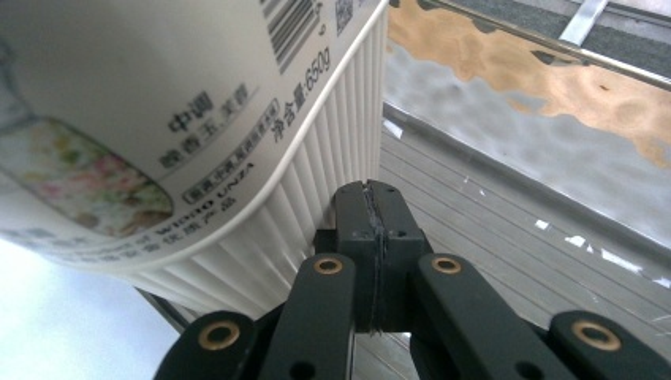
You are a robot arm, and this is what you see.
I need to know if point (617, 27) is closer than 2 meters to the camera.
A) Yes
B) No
A
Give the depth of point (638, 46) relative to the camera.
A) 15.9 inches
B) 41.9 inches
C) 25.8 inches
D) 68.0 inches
B
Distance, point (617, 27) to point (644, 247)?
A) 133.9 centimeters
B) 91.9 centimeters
A
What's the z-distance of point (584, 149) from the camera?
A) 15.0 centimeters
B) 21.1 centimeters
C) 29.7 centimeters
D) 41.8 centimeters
A
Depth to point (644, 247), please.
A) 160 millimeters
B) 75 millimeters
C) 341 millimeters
A
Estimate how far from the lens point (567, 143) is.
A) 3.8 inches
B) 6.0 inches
B
